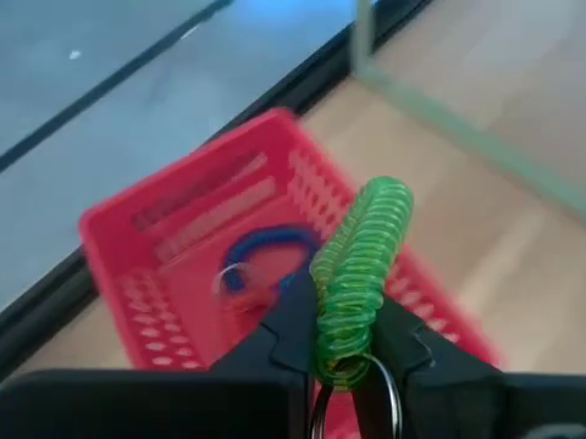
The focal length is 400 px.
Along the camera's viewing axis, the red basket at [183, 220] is 8 inches out.
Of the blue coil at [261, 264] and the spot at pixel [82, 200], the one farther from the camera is the spot at pixel [82, 200].
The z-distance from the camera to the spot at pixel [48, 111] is 48 inches.
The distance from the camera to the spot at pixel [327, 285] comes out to 4 inches.
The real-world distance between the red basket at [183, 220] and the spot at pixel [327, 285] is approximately 5 inches.
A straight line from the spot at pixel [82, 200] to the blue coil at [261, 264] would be 39 inches long.
